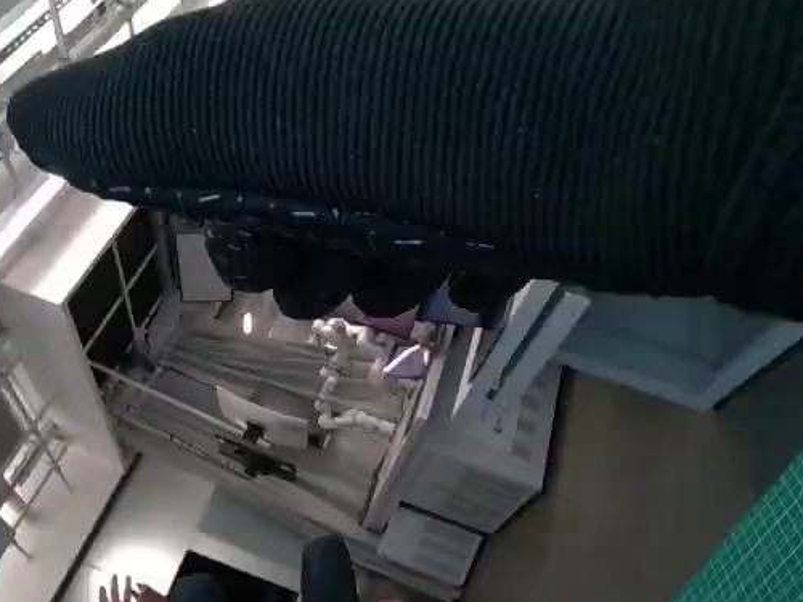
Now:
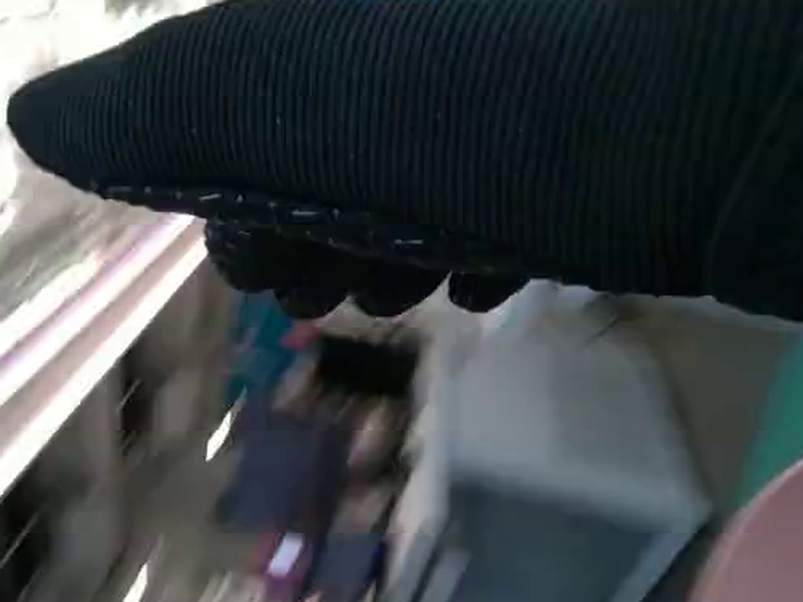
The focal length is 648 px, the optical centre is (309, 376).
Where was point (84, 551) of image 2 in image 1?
[203, 277]
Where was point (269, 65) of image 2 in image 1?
on the gripper
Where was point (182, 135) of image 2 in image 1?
on the gripper
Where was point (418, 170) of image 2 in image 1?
on the gripper
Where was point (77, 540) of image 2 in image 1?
[197, 266]
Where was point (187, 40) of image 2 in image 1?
on the gripper
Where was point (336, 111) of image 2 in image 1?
on the gripper
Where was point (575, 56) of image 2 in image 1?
on the gripper
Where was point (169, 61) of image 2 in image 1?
on the gripper
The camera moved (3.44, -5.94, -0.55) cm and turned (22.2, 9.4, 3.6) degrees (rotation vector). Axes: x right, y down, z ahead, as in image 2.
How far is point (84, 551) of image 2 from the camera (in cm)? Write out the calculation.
In image 1: (203, 277)
Lens distortion: small
Corrected for the turn = (203, 277) rotated by (-22.2, -9.4, -3.6) degrees = (87, 544)
Shift in y = 544 - 551 = -7 px, too small to triangulate
Depth ≈ 444.8 cm
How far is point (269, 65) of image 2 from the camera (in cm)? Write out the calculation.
In image 1: it moves with the camera, so can't triangulate
Depth ≈ 6.3 cm
